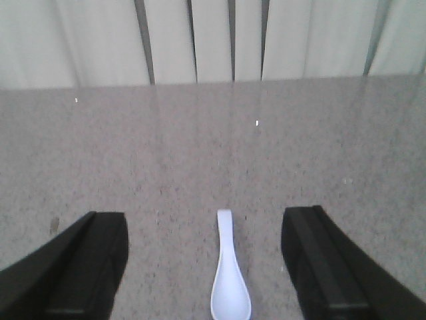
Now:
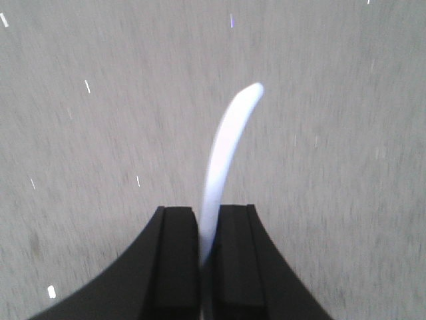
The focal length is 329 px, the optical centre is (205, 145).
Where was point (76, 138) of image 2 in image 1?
[103, 158]
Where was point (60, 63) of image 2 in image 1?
[98, 114]
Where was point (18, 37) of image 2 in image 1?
[68, 98]
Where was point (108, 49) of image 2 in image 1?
[137, 108]
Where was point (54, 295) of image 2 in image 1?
hidden
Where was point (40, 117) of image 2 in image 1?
[77, 145]
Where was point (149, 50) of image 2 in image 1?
[169, 110]
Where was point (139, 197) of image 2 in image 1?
[149, 198]
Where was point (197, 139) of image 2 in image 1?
[201, 163]
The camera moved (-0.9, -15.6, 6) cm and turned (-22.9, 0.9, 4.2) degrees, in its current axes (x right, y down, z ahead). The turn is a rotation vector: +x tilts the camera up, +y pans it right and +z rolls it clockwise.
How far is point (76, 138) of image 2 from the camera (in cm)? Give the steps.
Same point in image 1: (103, 158)
Lens distortion: small
Corrected for the turn = (103, 158) rotated by (22.9, -0.9, -4.2) degrees = (87, 29)
Shift in y = 29 − 138 = -109 px
Pixels from centre = 29 − 145 = -116 px
Depth = (focal length × move down − pixels from centre × move ahead) / shift = (329 × (-15.6) − (-116) × 6) / (-109) = (-5132.4 − (-696)) / (-109) = -4436.4 / (-109) = 40.7 cm
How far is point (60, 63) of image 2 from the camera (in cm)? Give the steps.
Same point in image 1: (98, 114)
Lens distortion: small
Corrected for the turn = (98, 114) rotated by (22.9, -0.9, -4.2) degrees = (71, -23)
Shift in y = -23 − 63 = -86 px
Pixels from centre = -23 − 145 = -168 px
Depth = (focal length × move down − pixels from centre × move ahead) / shift = (329 × (-15.6) − (-168) × 6) / (-86) = (-5132.4 − (-1008)) / (-86) = -4124.4 / (-86) = 48.0 cm
